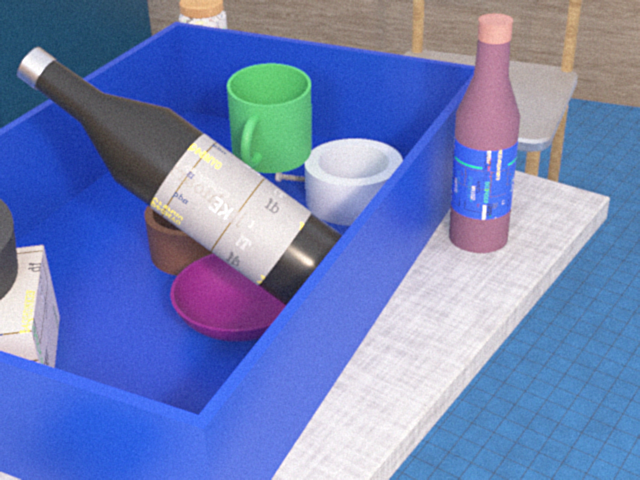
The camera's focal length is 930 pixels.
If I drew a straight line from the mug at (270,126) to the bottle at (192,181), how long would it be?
21.8 cm

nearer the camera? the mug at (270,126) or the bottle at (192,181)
The bottle

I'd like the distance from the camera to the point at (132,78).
108.9 cm

